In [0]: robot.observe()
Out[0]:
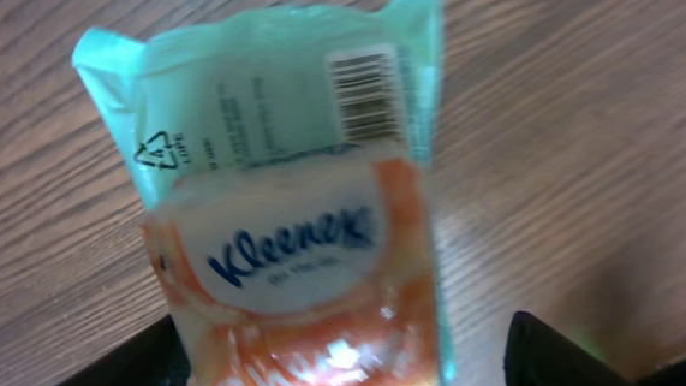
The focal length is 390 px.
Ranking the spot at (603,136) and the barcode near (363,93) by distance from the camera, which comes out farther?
the spot at (603,136)
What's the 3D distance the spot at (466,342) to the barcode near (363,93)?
23.0 cm
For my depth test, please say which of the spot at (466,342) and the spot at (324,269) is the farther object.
the spot at (466,342)
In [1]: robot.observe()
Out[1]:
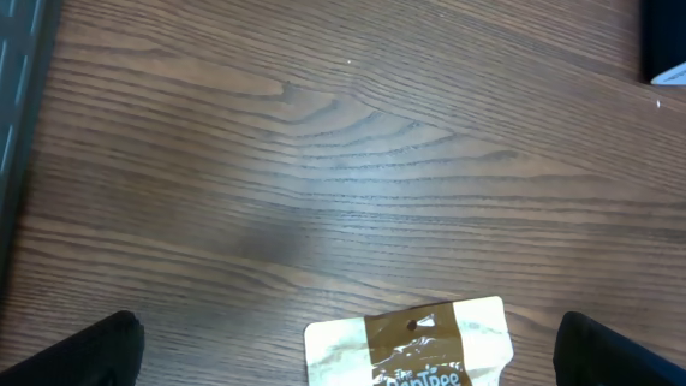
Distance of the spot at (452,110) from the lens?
29.6 cm
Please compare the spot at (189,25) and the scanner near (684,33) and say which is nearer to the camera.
the spot at (189,25)
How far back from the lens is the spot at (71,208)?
24.4 cm
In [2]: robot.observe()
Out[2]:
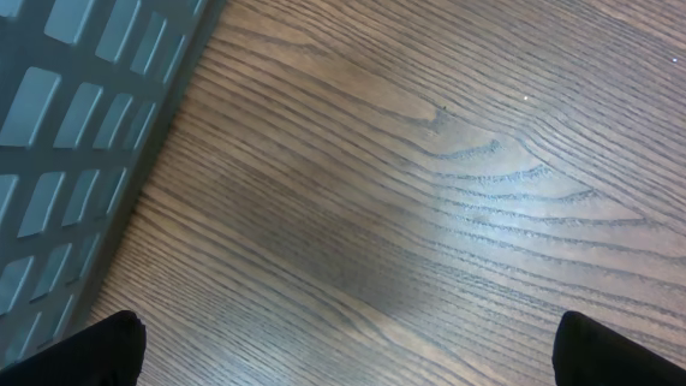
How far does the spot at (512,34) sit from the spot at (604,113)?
6.9 cm
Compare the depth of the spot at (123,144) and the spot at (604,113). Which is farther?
the spot at (604,113)
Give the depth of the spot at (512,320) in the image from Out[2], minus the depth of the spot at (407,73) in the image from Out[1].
-6.0 cm
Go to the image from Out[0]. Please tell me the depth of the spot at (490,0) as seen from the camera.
18.6 cm
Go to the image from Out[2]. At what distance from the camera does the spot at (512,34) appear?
22.3 cm
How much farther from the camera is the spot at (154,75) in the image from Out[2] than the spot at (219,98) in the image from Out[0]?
9.6 cm
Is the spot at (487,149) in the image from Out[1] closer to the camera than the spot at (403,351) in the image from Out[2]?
no
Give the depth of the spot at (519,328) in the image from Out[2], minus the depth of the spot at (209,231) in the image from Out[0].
16.0 cm
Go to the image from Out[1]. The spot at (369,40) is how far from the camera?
28.3 cm
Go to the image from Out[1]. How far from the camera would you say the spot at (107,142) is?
24.8 cm
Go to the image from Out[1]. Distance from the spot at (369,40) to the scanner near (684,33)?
24.3 cm
